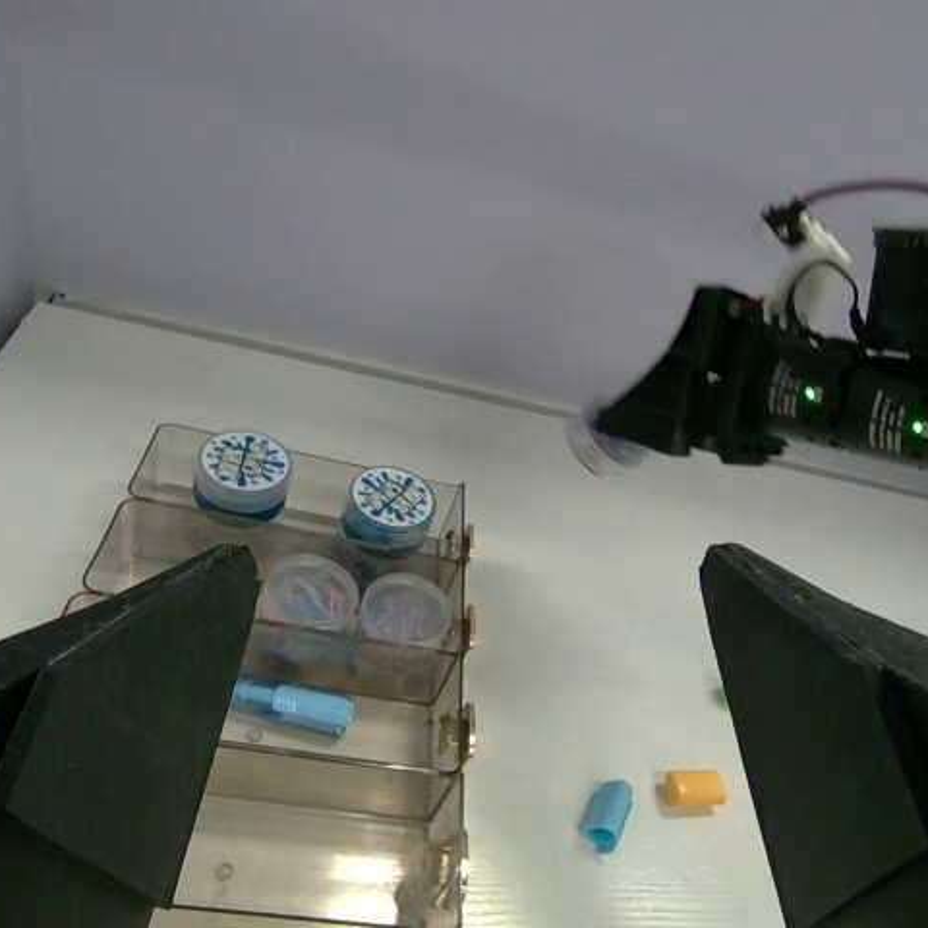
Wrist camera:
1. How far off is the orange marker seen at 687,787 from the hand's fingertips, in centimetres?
~42.2 centimetres.
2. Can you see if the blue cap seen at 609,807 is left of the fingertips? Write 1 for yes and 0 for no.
0
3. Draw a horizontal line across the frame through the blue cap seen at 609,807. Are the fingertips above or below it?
Above.
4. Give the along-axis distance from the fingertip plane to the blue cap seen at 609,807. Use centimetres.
~5.5 centimetres.
